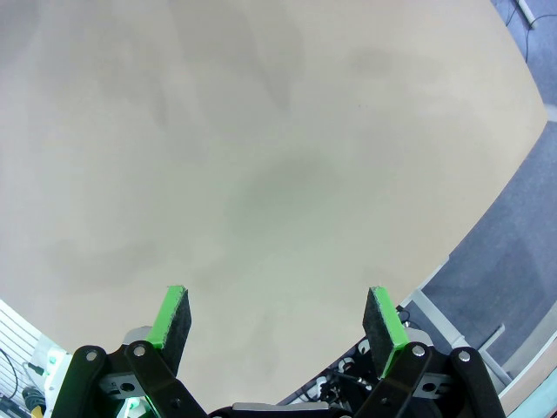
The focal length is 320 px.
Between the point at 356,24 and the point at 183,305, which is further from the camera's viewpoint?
the point at 356,24

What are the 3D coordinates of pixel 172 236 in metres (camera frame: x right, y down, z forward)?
(-0.091, 0.016, 0.256)

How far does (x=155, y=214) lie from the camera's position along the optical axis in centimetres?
24.7

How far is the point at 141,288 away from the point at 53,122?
0.169 m

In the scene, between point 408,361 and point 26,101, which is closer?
point 408,361

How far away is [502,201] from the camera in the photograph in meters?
1.348

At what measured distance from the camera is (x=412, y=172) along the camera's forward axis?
27.2 centimetres

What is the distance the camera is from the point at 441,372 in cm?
8.4

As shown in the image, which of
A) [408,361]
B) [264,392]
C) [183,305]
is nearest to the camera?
[408,361]

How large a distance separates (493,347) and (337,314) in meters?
2.277

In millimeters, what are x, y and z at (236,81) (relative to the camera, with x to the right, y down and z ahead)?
(-33, -104, 224)

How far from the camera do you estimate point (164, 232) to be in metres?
0.253

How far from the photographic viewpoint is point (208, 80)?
0.220m

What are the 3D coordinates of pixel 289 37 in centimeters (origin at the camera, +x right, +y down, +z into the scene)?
(0.7, -14.0, 21.8)

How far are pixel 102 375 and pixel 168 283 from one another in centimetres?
19.9

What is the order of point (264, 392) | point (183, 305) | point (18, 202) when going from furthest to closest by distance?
point (264, 392)
point (18, 202)
point (183, 305)

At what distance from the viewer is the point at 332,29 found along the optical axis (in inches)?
8.66

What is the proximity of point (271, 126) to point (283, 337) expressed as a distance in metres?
0.208

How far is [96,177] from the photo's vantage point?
0.228 m

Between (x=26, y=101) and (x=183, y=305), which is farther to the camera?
(x=26, y=101)

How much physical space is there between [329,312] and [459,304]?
1611 millimetres

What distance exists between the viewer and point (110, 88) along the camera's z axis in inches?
8.16

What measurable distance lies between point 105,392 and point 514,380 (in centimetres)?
108.2
